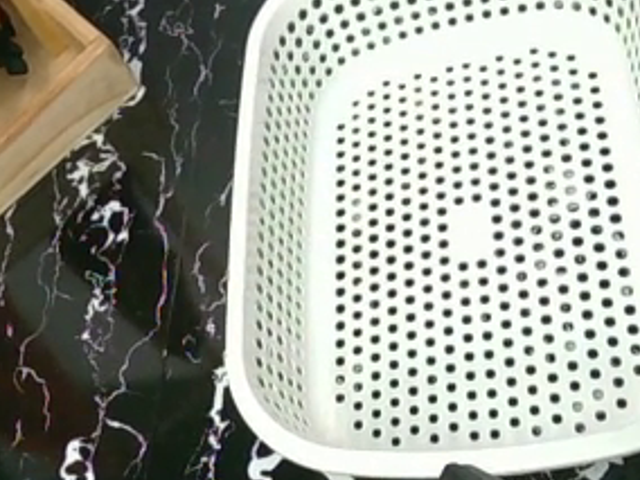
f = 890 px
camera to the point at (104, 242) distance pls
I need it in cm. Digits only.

64.2

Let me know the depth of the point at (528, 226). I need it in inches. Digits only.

21.5

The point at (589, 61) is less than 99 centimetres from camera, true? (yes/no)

yes

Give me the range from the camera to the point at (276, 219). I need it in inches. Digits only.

21.4

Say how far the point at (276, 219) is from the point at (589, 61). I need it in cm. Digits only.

22.2

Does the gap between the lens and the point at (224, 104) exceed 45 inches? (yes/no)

no

